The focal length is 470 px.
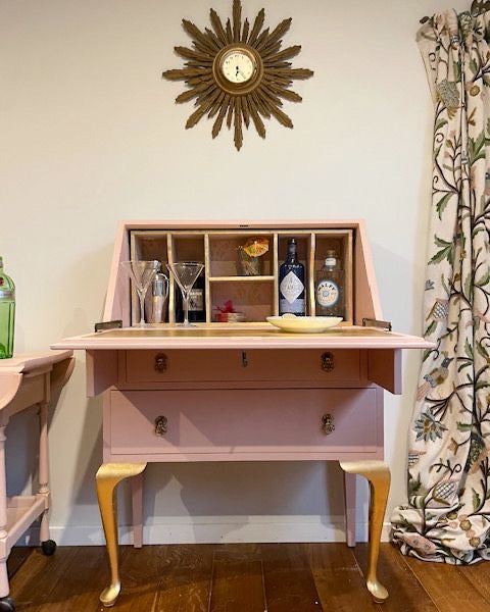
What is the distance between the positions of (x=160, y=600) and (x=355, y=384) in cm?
87

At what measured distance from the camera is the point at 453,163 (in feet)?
5.68

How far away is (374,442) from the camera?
138cm

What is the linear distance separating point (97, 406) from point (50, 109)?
1147 mm

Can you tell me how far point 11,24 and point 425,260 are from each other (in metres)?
1.81

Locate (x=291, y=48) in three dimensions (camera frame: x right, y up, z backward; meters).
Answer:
(0.18, 0.98, -1.79)

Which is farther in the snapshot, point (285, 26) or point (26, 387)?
point (285, 26)

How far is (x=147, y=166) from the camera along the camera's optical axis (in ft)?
5.89

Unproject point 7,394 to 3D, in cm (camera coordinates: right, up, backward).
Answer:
(-66, -25, -131)

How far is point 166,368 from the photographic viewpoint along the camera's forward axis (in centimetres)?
137

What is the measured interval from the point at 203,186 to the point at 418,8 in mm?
1056

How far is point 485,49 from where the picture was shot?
5.60ft

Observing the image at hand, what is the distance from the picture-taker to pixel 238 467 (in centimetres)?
179

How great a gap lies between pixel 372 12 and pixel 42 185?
1.42 metres

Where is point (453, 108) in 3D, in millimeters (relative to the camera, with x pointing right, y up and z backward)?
(770, 729, -1735)

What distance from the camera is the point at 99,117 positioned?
5.90 ft

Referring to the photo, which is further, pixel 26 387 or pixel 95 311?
pixel 95 311

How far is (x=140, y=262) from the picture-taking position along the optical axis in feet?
5.02

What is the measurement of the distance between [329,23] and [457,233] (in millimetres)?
934

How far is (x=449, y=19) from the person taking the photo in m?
1.72
